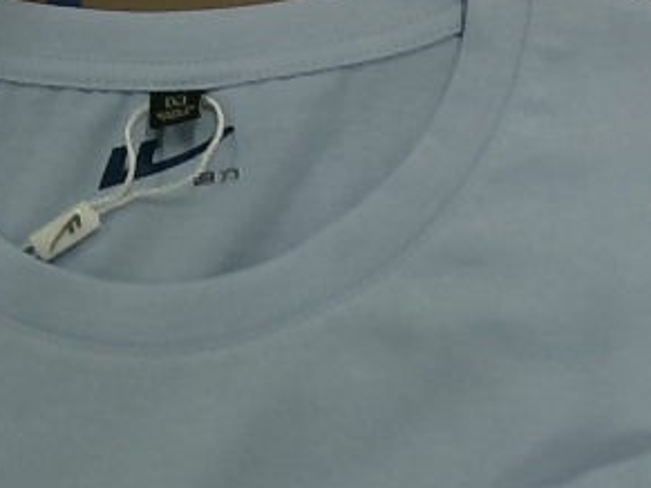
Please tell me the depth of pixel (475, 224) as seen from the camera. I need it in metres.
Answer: 0.276 m.
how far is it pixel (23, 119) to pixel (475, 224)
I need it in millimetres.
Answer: 128 mm.
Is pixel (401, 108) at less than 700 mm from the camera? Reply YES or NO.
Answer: YES.
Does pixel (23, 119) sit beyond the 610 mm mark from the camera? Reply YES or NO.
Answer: NO.
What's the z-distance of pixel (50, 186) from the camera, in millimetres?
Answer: 280 mm.
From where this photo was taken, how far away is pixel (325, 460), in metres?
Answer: 0.261 m.
